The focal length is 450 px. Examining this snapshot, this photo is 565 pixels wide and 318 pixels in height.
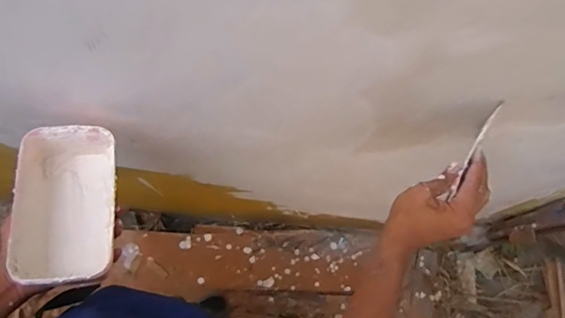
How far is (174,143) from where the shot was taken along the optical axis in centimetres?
70.1

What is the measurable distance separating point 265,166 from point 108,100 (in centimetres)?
35.6

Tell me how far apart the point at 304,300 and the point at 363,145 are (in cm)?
87.4

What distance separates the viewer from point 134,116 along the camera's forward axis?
57.6 centimetres

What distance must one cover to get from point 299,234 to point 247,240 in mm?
171

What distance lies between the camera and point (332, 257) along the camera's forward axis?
1.453 meters

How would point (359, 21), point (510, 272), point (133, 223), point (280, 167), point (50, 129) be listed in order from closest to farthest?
point (359, 21), point (50, 129), point (280, 167), point (133, 223), point (510, 272)

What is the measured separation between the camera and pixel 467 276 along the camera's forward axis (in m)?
1.439

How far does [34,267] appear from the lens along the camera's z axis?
518 mm

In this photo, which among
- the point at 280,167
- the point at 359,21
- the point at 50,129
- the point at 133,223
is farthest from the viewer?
the point at 133,223

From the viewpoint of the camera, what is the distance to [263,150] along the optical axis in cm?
72.7

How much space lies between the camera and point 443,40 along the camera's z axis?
0.377 m

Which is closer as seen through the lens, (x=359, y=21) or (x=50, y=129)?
(x=359, y=21)

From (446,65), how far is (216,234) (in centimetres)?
113.5

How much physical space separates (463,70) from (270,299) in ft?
3.775

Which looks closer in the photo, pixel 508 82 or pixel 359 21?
pixel 359 21

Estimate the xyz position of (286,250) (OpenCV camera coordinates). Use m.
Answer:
(0.011, 0.296, 1.474)

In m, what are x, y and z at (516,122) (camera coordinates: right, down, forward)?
(0.270, -0.043, 0.538)

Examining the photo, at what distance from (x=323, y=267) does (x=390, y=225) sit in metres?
0.962

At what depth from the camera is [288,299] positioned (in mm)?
1429

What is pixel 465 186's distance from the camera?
49.5 centimetres

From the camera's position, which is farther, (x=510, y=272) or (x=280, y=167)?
(x=510, y=272)

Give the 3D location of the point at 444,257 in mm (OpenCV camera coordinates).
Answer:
(507, 310, 1466)
